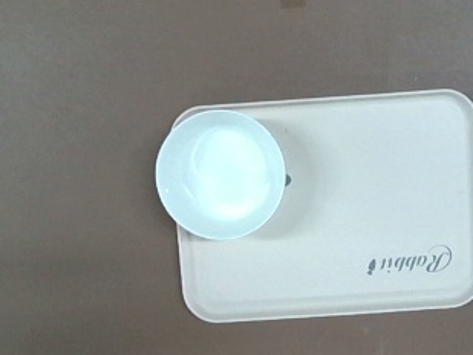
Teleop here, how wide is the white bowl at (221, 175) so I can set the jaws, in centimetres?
About 11.9 cm.
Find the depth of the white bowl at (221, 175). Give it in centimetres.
About 58.1 cm.
